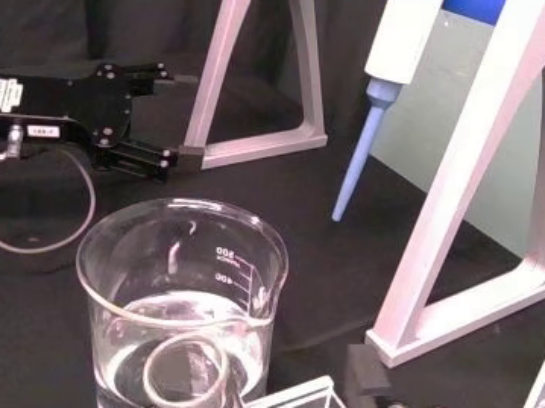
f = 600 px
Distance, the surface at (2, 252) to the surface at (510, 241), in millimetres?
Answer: Approx. 729 mm
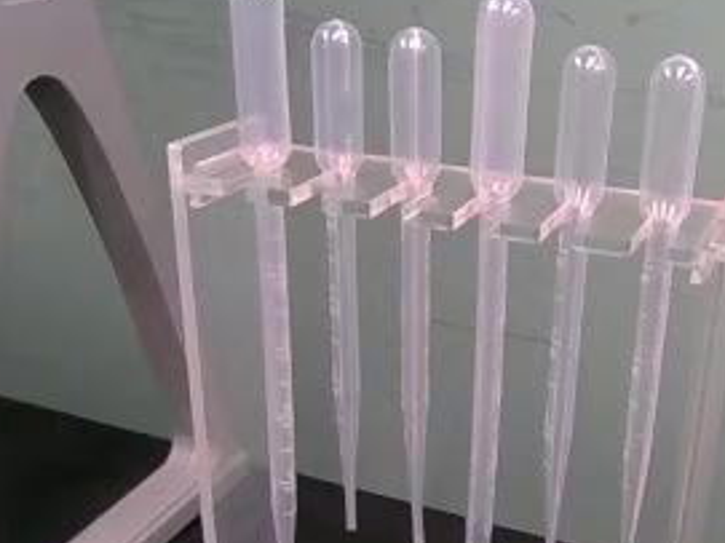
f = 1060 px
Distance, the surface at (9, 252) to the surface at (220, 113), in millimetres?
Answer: Approx. 279 mm
